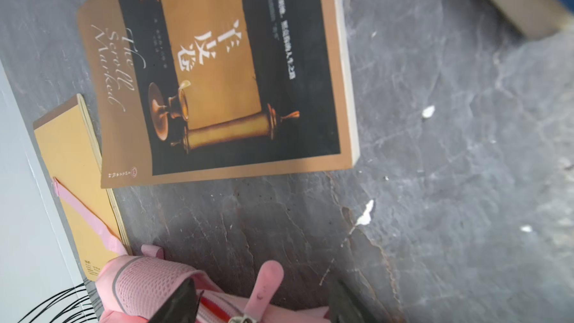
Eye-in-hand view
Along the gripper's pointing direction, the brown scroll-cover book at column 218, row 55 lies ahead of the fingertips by 74 mm.
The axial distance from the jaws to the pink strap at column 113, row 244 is 147 mm.
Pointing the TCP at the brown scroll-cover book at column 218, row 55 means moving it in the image up.
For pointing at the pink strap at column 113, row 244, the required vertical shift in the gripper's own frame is down.
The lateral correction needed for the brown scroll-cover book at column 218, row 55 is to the left.
